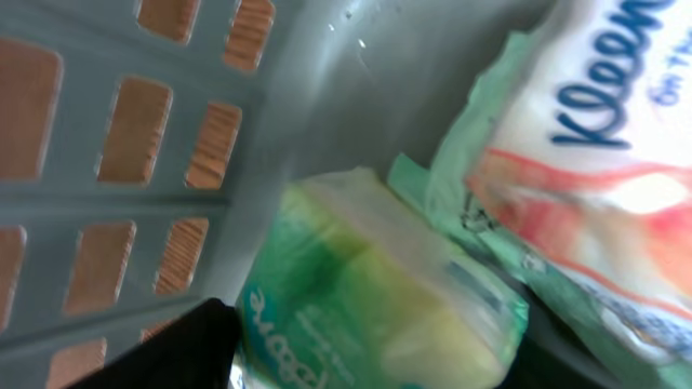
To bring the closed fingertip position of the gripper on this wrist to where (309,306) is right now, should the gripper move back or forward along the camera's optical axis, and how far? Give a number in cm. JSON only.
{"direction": "back", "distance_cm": 2.7}

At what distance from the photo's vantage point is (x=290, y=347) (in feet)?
0.23

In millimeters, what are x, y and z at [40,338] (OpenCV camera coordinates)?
(-73, 34, 83)

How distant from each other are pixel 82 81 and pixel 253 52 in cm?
4.3

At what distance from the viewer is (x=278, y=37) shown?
10.2cm

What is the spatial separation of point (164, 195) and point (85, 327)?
0.132 ft

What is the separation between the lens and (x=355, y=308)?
0.06m

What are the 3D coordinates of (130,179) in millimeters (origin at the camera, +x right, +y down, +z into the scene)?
(-53, -4, 85)

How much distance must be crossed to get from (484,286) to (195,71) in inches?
3.28

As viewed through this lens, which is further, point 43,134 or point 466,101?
point 466,101

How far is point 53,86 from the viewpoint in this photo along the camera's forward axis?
2.60 inches

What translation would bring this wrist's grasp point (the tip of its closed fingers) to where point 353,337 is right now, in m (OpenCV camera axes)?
(0.002, -0.008, -0.031)

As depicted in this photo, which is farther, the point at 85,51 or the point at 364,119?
the point at 364,119

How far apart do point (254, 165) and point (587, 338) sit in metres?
0.10

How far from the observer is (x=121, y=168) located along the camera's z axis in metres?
0.08

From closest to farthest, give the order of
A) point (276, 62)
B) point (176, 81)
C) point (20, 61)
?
point (20, 61) < point (176, 81) < point (276, 62)

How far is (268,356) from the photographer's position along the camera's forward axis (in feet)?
0.23

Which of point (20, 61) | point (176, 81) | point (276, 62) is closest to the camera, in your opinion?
point (20, 61)

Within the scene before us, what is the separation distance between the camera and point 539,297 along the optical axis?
0.265ft

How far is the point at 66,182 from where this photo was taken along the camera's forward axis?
0.07 metres

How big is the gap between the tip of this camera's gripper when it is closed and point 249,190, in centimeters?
5.1

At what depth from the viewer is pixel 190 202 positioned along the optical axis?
0.335ft

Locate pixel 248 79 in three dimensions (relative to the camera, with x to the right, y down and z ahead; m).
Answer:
(-0.028, -0.033, 0.100)

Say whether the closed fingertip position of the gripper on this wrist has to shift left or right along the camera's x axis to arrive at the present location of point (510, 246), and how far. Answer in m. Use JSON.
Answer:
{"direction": "right", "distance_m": 0.034}

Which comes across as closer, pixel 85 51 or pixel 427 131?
pixel 85 51

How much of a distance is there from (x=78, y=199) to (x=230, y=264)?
0.05 metres

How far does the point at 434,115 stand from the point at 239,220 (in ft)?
0.23
